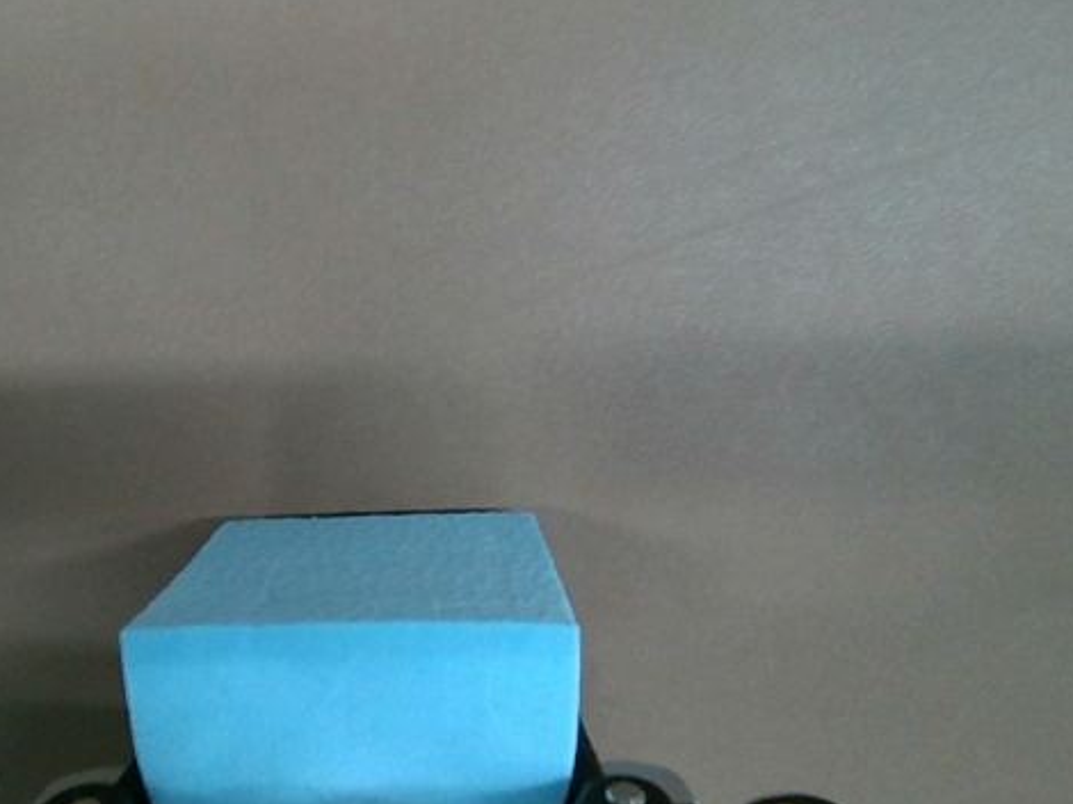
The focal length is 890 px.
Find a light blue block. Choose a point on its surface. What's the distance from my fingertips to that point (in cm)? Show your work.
Where the fingertips would meet: pixel (376, 713), depth: about 16.4 cm
Light blue block: pixel (355, 686), depth: about 11.1 cm
Forward = object depth - fingertip depth = 11.1 - 16.4 = -5.3 cm
Right of the fingertips: about 0.1 cm
Down from the fingertips: about -2.3 cm
Distance = sqrt(forward^2 + right^2 + down^2) = sqrt((-5.3)^2 + 0.1^2 + (-2.3)^2) = 5.8 cm
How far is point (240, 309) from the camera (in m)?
0.179
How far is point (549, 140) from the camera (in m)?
0.176
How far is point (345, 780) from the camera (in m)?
0.114
